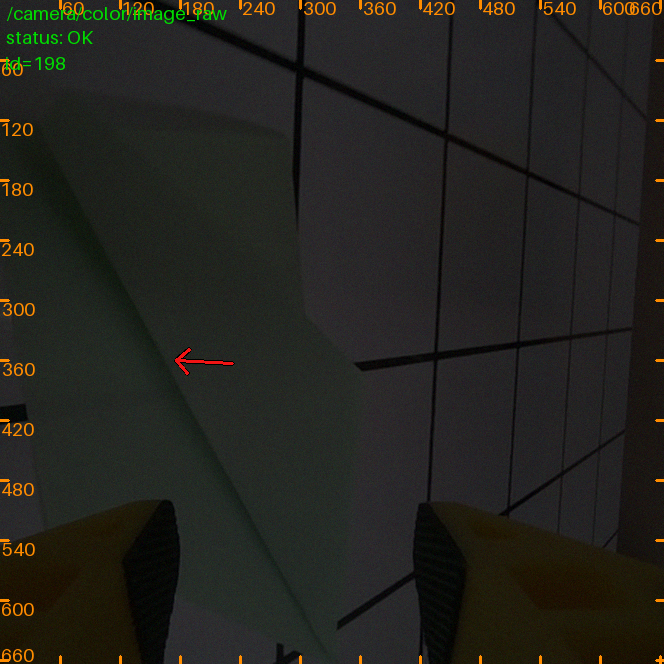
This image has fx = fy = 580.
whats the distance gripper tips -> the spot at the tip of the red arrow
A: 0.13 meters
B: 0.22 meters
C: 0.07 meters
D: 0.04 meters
C
